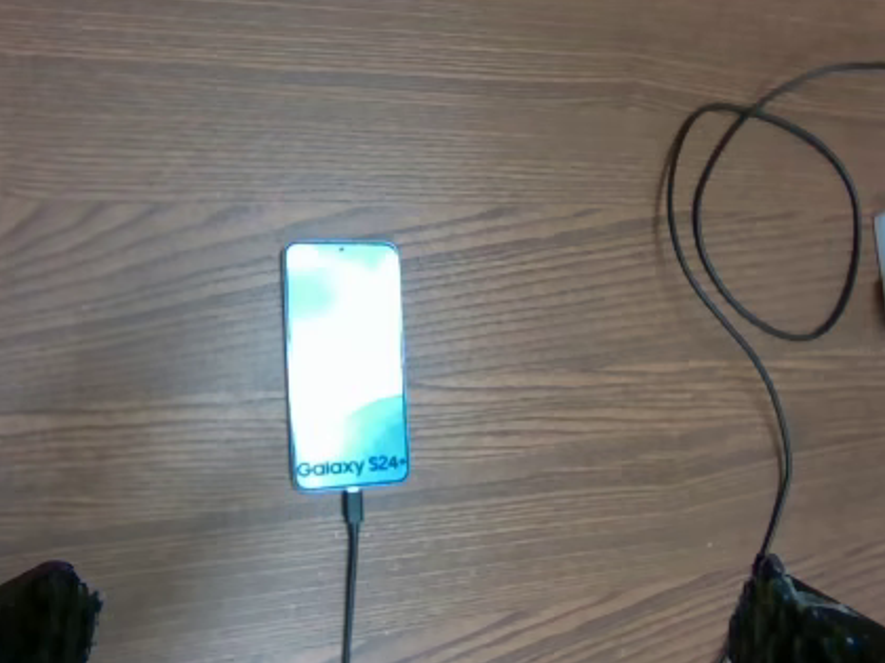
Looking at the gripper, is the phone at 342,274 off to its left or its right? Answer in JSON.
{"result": "left"}
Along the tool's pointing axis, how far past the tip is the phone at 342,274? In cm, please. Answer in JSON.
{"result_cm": 35.5}
